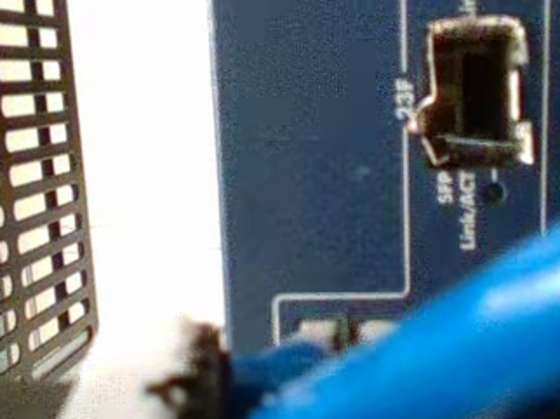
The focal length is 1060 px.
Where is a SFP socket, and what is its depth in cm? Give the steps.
Pixel: (475, 96)
Opposite edges: (462, 16), (473, 168)
Span in the image = √((473 - 462)² + (168 - 16)²) = 152 px
True span ≈ 1.6 cm
Depth = focal length · true span / span in the image = 1060 · 1.6 / 152 = 11.2 cm
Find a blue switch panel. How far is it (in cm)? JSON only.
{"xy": [310, 159], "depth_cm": 12.1}
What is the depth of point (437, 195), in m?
0.120
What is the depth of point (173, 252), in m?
0.525
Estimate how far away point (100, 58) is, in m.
0.503
